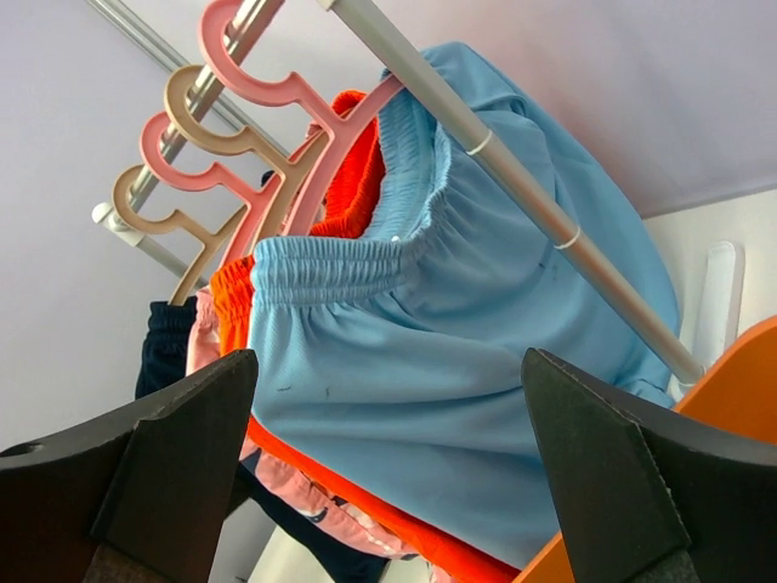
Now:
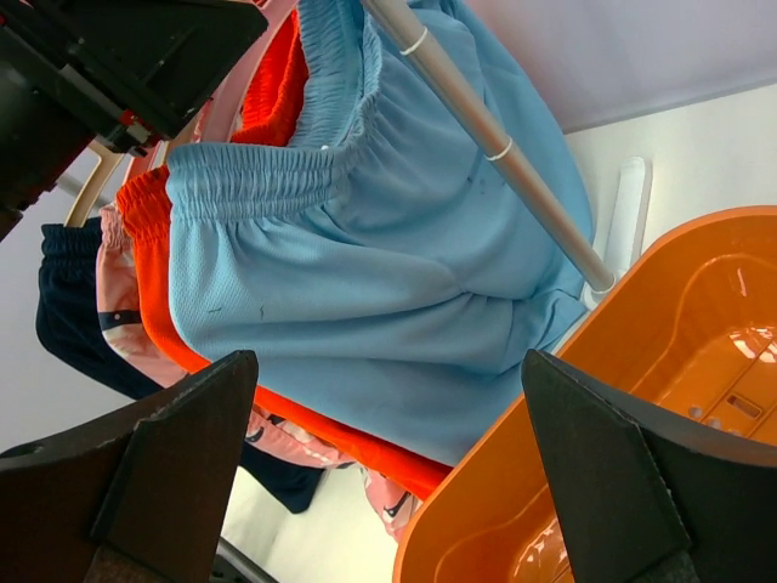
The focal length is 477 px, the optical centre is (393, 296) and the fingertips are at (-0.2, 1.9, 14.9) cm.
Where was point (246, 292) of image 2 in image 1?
[314, 373]
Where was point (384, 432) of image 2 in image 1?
[447, 525]
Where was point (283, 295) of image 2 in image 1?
[349, 377]
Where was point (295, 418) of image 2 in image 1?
[357, 501]
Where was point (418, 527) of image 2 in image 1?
out of view
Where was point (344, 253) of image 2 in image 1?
[409, 338]
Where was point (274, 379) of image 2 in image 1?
[337, 460]
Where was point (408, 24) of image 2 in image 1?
[473, 128]
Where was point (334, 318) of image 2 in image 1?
[398, 402]
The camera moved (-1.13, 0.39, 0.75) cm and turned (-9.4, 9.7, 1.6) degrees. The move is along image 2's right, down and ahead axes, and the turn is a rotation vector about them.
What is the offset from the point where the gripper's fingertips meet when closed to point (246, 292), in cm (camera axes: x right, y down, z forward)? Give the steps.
Same point in image 1: (314, 373)
Lens distortion: small
Without the rotation = (314, 373) rotated by (9.4, -9.7, -1.6) degrees = (231, 299)
Parallax in x = 231 - 246 = -15 px
Pixels from centre = 231 - 393 = -162 px
Depth = (focal length · move right - pixels from centre · move ahead) / parallax = (477 · (-1.13) - (-162) · 0.75) / (-15) = (-539.01 - (-121.5)) / (-15) = -417.51 / (-15) = 27.8 cm
Right of the camera = (x - centre x) · depth / focal length = (246 - 393) · 27.8 / 477 = -8.6 cm
Down from the camera = (y - centre y) · depth / focal length = (292 - 296) · 27.8 / 477 = -0.2 cm
Offset = (right, down, depth) - fingertips = (-8.6, -0.2, 27.8) - (-0.2, 1.9, 14.9) = (-8.4, -2.1, 12.9) cm
Between the fingers? no
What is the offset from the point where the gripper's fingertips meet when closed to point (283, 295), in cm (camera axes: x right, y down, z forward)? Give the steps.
Same point in image 1: (349, 377)
Lens distortion: small
Without the rotation = (349, 377) rotated by (9.4, -9.7, -1.6) degrees = (268, 301)
Parallax in x = 268 - 283 = -15 px
Pixels from centre = 268 - 393 = -125 px
Depth = (focal length · move right - pixels from centre · move ahead) / parallax = (477 · (-1.13) - (-125) · 0.75) / (-15) = (-539.01 - (-93.75)) / (-15) = -445.26 / (-15) = 29.7 cm
Right of the camera = (x - centre x) · depth / focal length = (283 - 393) · 29.7 / 477 = -6.8 cm
Down from the camera = (y - centre y) · depth / focal length = (295 - 296) · 29.7 / 477 = -0.1 cm
Offset = (right, down, depth) - fingertips = (-6.8, -0.1, 29.7) - (-0.2, 1.9, 14.9) = (-6.6, -2.0, 14.8) cm
Between the fingers? no
